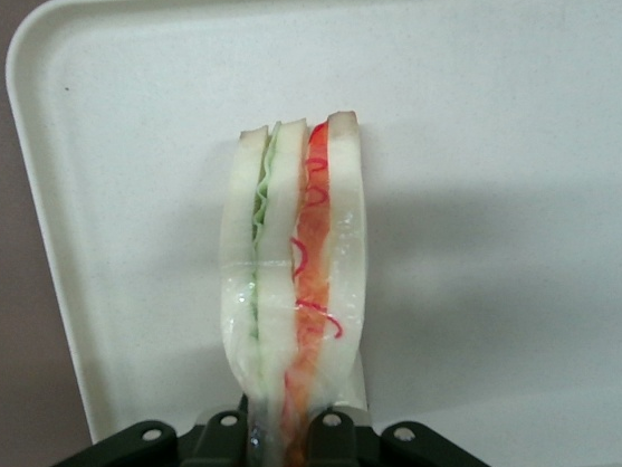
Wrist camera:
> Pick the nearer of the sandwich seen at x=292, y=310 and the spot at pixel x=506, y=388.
sandwich seen at x=292, y=310
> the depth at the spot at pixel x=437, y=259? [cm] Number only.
20.4
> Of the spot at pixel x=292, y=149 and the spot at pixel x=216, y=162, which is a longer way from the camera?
spot at pixel x=216, y=162
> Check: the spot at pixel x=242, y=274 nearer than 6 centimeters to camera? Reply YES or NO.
NO
